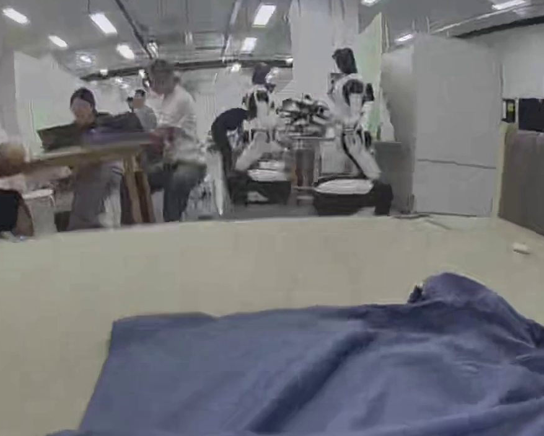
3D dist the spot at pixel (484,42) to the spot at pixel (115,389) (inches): 360
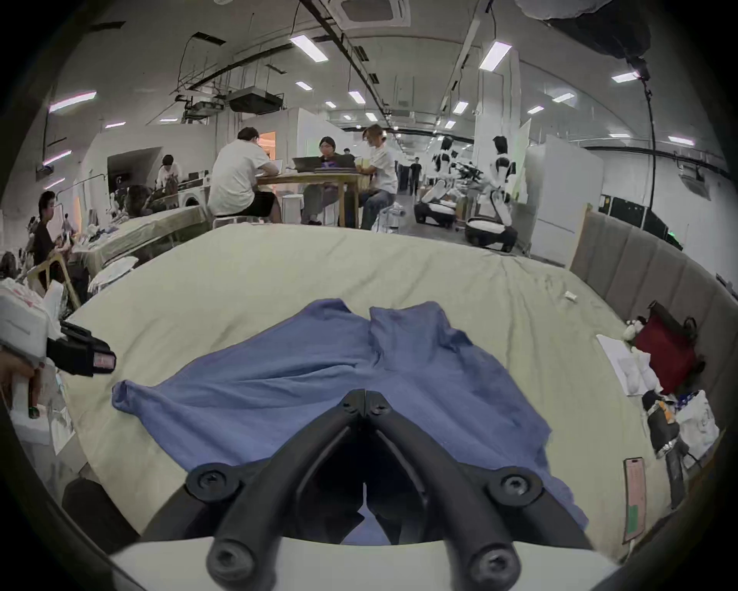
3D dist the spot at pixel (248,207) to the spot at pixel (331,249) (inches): 53
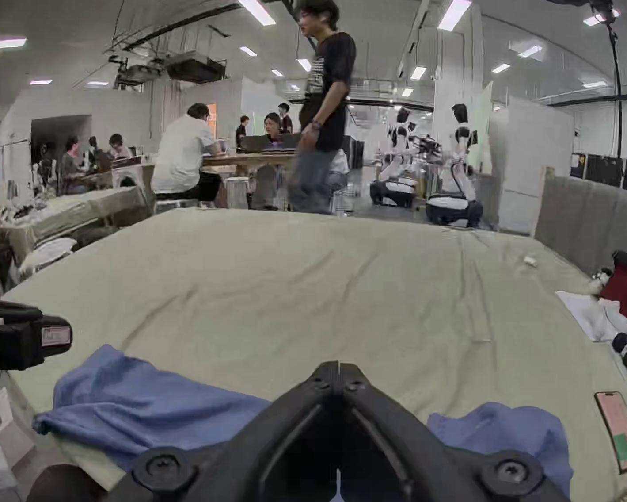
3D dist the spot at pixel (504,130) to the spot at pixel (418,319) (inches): 129
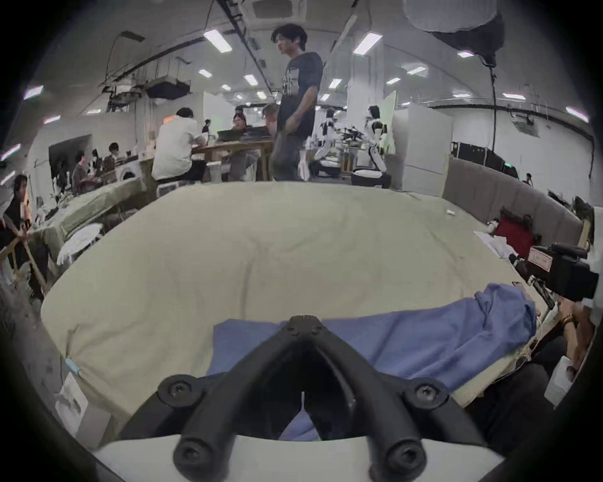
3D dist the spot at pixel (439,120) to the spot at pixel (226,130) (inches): 138
